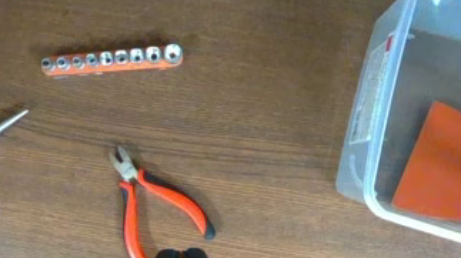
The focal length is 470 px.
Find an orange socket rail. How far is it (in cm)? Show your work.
Location: (153, 57)
Opposite edges: (41, 67), (181, 55)
Apparent size = √((181 − 41)² + (67 − 55)²) = 141 px
Physical size ≈ 12.0 cm
Depth = focal length × physical size / apparent size = 470 × 12.0 / 141 = 40.0 cm
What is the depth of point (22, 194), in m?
0.395
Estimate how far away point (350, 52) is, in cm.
41.1
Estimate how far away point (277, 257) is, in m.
0.388
